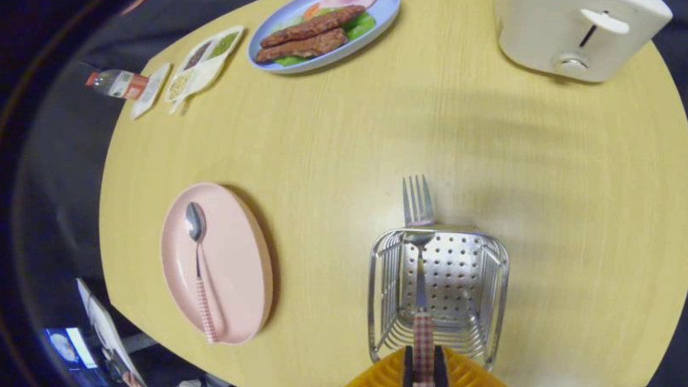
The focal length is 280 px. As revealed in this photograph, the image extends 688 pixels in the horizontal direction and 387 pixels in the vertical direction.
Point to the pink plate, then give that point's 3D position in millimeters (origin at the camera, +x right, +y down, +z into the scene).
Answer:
[238, 263], at (-130, 86, 304)

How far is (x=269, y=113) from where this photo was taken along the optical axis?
325 millimetres

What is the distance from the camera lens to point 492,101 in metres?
0.233

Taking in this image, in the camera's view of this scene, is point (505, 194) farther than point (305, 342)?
No

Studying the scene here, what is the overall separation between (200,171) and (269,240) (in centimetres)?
17.0

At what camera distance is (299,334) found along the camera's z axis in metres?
0.275

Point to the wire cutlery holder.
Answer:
(475,263)

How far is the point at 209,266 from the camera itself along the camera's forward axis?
0.324 m

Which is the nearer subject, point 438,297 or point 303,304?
point 438,297

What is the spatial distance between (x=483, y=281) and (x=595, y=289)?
0.399 feet

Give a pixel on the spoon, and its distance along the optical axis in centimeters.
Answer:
(199, 263), 33.1 centimeters

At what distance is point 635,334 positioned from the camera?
129mm

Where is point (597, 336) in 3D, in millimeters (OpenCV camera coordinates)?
(244, 162, 152)

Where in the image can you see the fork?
(420, 263)

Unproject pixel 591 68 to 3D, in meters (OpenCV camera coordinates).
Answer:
(0.210, -0.157, 0.157)

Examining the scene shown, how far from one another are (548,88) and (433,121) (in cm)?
13.3

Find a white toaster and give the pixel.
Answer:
(571,14)

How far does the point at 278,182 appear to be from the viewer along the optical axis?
0.304 metres

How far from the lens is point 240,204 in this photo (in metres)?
0.289

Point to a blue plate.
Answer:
(381,18)

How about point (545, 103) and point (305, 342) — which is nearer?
point (545, 103)

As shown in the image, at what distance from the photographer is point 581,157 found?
7.55 inches

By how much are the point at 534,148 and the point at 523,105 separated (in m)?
0.054
